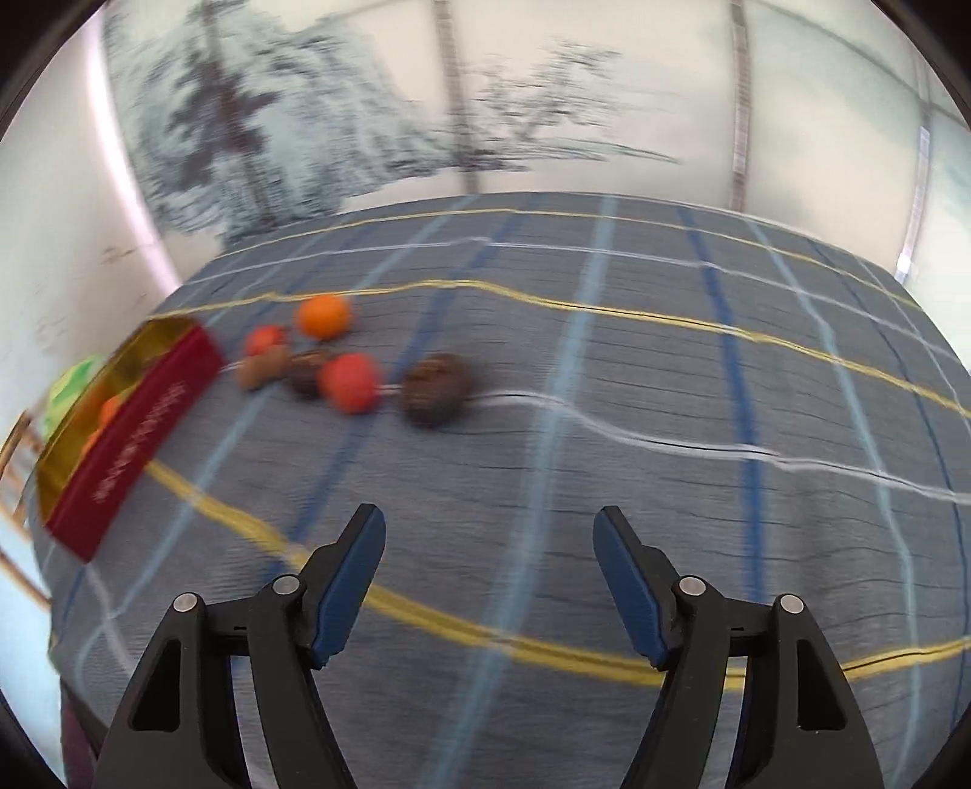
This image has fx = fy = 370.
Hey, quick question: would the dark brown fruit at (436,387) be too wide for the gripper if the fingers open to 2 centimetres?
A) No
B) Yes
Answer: B
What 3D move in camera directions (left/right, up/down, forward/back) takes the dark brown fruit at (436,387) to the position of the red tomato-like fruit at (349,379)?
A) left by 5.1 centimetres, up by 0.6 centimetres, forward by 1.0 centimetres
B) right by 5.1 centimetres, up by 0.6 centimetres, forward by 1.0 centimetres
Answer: A
